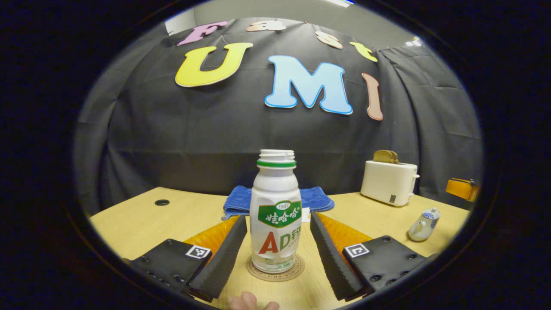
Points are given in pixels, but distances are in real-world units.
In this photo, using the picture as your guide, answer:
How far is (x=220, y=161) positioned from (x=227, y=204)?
0.192 m

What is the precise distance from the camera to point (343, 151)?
530 millimetres

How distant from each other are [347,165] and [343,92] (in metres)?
0.377

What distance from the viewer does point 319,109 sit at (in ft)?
1.641

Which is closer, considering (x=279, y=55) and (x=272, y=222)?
(x=272, y=222)

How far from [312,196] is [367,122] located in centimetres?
47.2

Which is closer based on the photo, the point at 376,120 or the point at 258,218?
the point at 258,218

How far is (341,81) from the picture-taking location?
19.75 inches

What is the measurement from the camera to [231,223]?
4.86 inches

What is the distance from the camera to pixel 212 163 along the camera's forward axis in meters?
0.476

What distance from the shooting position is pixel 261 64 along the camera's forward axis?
0.465 metres

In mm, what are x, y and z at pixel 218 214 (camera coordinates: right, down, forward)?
(-167, 192, 351)

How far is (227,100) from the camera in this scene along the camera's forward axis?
45.9cm

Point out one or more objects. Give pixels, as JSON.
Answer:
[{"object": "wooden table", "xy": [129, 219]}]

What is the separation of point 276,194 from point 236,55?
671mm

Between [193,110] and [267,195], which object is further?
[193,110]

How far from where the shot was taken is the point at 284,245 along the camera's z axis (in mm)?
112

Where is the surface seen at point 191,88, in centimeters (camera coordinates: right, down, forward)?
(-34.9, -32.2, 42.9)
